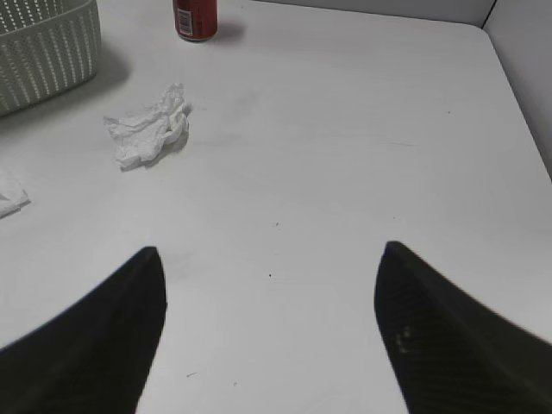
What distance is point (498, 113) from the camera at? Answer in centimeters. Roughly 52.0 cm
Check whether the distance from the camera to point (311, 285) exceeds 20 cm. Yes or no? Yes
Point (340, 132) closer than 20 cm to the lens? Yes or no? No
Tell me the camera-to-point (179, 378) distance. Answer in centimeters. Roughly 30.2 cm
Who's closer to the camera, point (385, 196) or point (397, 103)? Point (385, 196)
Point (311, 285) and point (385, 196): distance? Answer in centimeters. Roughly 12.8 cm
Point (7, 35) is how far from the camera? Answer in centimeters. Roughly 39.4 cm
